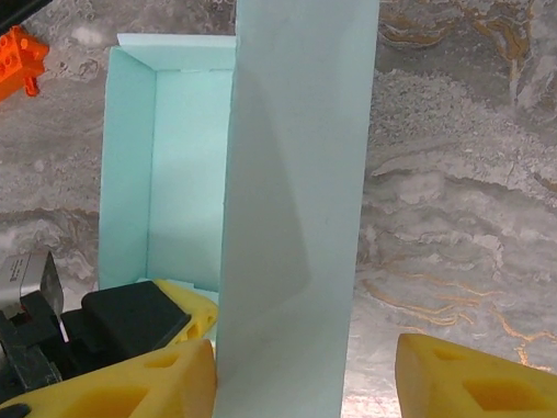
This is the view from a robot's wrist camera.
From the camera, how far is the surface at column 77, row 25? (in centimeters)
33.4 cm
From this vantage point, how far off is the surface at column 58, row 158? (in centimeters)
35.2 cm
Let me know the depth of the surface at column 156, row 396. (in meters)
0.069 m
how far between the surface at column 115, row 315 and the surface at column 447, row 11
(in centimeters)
22.7 cm
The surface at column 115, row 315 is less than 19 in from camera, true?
Yes
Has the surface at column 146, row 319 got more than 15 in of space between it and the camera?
No
